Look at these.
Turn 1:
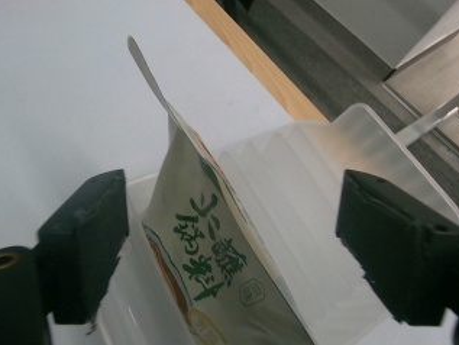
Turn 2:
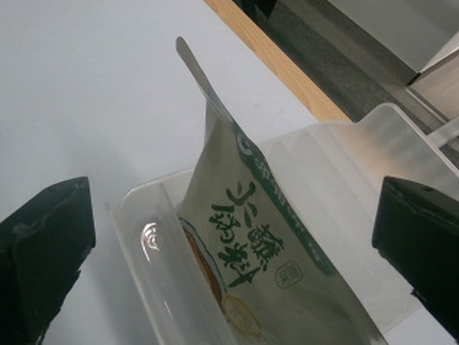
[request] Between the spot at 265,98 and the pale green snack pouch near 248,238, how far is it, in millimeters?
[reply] Somewhere around 235 mm.
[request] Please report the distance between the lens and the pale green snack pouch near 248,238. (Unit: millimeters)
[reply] 163 mm, roughly.
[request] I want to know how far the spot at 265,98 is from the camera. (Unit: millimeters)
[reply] 364 mm, roughly.
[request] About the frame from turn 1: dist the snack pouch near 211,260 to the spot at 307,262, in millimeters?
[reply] Roughly 146 mm.
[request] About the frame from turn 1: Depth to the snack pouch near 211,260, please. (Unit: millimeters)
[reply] 153 mm or so.
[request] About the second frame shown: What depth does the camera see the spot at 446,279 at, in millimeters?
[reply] The depth is 73 mm.
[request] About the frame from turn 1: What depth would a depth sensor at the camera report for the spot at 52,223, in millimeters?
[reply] Approximately 66 mm.
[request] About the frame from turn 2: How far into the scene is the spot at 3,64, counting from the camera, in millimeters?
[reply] I'd say 303 mm.
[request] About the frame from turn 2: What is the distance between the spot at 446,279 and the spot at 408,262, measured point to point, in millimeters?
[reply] Straight line: 10 mm.
